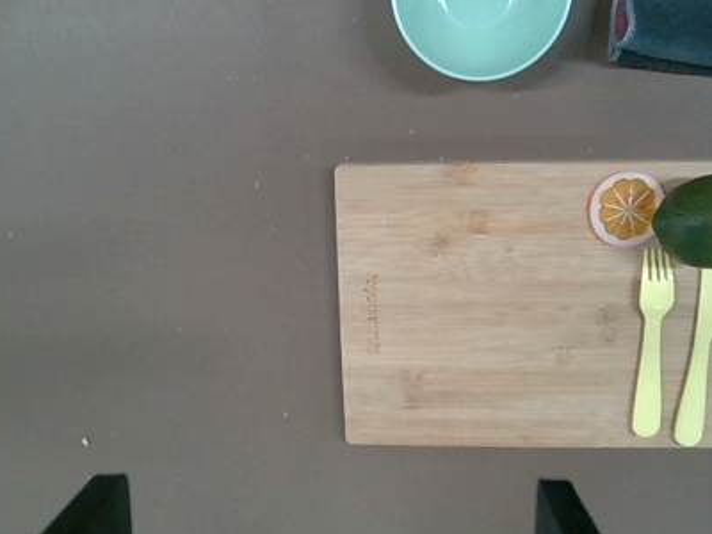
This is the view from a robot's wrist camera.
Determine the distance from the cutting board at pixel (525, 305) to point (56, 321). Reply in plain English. The distance separating the cutting board at pixel (525, 305) and point (56, 321) is roughly 40.0 cm.
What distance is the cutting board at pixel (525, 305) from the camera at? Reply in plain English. The camera sees the cutting board at pixel (525, 305) at a depth of 54.5 cm.
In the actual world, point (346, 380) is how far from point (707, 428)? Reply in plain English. Straight-line distance, point (346, 380) to point (707, 428): 30.1 cm.
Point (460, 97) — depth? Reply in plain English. The estimated depth of point (460, 97) from the camera is 51.9 cm.
